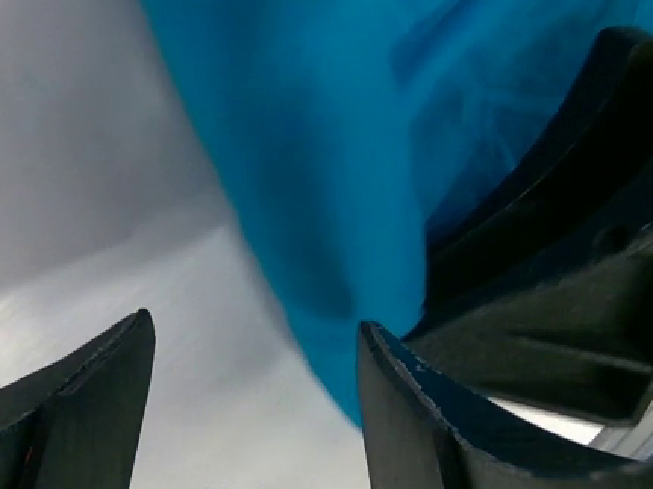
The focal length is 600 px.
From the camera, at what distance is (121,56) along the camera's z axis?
0.153 metres

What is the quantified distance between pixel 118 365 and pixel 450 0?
15.5 centimetres

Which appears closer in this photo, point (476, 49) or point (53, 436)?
point (53, 436)

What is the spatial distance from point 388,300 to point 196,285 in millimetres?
63

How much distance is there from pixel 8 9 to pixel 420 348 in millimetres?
142

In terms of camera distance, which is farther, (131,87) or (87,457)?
(131,87)

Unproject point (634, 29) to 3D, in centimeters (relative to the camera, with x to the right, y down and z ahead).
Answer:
(8.8, -6.2, 17.8)

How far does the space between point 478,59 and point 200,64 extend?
0.100 meters

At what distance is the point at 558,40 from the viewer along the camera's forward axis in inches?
8.77

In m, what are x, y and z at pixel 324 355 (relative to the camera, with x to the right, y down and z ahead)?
(-0.001, 0.036, 0.190)

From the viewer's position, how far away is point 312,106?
0.501 ft

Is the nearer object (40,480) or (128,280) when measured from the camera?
(40,480)

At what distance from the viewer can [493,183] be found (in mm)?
222

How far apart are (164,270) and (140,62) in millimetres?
62

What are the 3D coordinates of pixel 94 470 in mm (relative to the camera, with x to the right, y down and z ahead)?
(-41, 40, 100)

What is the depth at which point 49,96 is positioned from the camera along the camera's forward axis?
14.7 cm

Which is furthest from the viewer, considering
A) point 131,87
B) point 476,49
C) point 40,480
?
point 476,49

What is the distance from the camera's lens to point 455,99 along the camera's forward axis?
8.18 inches

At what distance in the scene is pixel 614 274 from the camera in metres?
0.164

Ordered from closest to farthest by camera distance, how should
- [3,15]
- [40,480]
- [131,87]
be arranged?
[40,480] → [3,15] → [131,87]

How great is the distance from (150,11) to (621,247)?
13.3 centimetres

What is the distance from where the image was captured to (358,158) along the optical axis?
15.7 centimetres

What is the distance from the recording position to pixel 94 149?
15.7 centimetres
